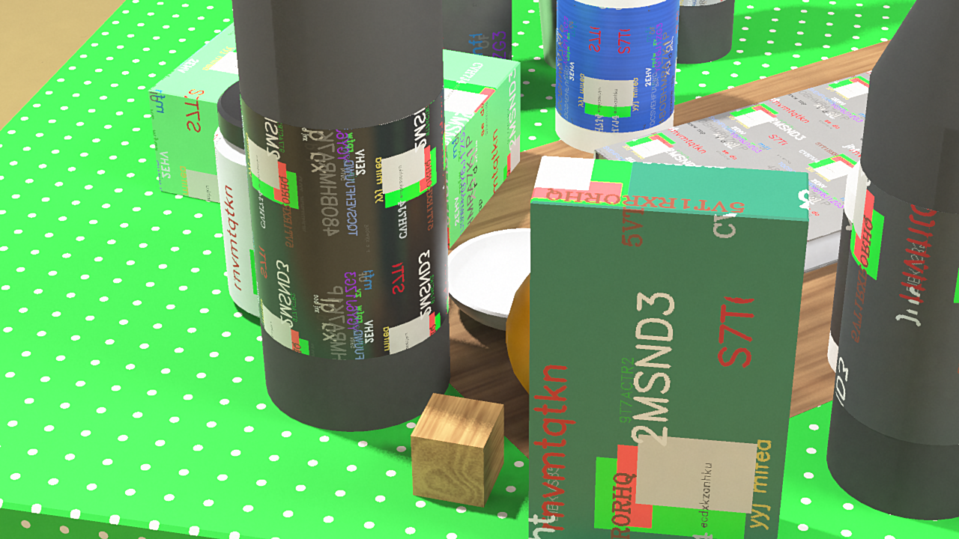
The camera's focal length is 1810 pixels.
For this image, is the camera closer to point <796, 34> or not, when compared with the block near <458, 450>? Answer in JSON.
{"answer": false}
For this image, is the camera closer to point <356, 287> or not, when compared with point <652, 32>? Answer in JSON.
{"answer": true}
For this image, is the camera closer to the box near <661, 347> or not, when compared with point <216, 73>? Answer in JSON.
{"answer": true}
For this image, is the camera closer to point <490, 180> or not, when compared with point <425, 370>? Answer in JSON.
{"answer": false}
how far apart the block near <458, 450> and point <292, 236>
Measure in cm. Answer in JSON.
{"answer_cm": 11.6}
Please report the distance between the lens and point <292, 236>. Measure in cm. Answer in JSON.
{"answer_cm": 77.7}
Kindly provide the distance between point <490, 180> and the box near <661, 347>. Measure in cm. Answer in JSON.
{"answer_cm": 32.6}
